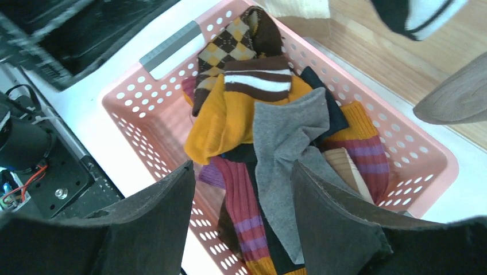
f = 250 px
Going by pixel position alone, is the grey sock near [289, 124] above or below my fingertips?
above
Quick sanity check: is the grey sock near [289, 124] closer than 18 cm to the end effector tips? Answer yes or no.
yes
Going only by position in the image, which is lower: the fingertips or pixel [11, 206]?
pixel [11, 206]
